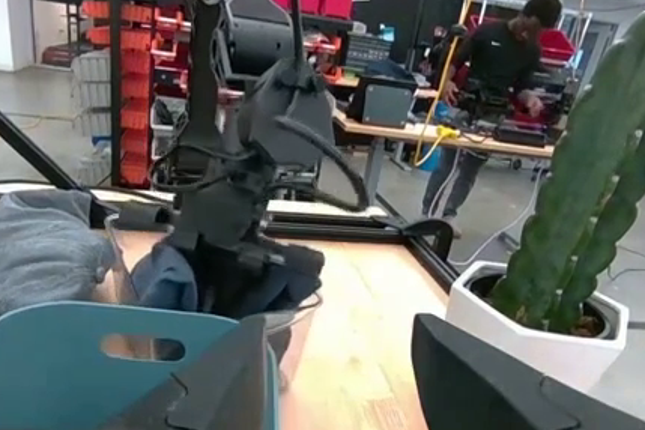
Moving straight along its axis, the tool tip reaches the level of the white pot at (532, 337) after 212 mm.
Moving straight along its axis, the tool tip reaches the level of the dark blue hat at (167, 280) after 259 mm.
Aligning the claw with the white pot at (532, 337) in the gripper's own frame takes 167 mm to the right and 128 mm down.
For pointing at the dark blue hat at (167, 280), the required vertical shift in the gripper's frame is down.
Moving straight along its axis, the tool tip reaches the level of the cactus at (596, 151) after 250 mm.
